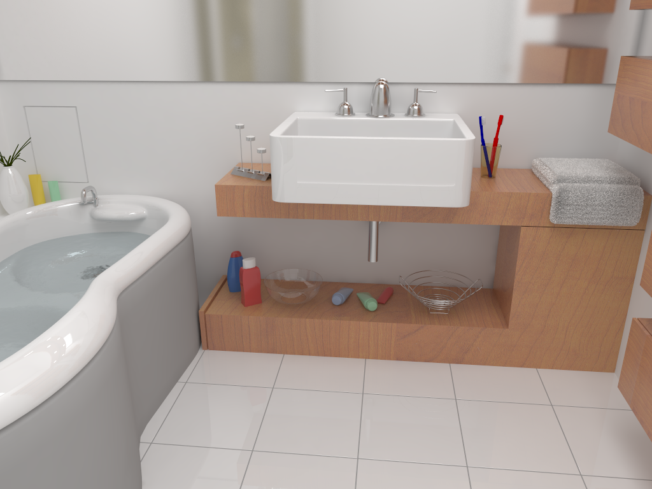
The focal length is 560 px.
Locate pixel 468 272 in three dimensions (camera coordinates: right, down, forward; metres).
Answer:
(0.63, 0.12, 2.47)

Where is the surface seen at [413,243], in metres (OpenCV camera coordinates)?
(0.38, 0.00, 2.45)

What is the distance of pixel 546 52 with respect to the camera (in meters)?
2.11

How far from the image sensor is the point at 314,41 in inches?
86.1

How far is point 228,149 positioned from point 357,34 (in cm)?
71

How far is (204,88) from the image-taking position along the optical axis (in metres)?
2.31

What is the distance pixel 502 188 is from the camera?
201cm

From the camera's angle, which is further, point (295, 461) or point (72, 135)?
point (72, 135)

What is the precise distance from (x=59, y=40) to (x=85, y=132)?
37cm

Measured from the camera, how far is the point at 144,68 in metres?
2.30

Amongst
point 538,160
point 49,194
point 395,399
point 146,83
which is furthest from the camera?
point 49,194

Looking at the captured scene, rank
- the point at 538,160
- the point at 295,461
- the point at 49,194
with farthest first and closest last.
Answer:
the point at 49,194, the point at 538,160, the point at 295,461

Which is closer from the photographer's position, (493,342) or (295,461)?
(295,461)

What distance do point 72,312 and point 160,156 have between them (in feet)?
4.15

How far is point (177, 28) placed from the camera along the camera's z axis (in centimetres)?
223

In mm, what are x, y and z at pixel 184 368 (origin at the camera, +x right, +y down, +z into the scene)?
(-548, 484, 2193)

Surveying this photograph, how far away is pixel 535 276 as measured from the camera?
207cm

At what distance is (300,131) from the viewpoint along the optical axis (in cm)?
219

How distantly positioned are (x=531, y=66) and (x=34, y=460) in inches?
79.5

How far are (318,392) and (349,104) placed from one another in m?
1.10

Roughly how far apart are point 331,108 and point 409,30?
1.38 ft

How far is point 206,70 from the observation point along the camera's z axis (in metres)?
2.27

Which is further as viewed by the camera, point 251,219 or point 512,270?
point 251,219
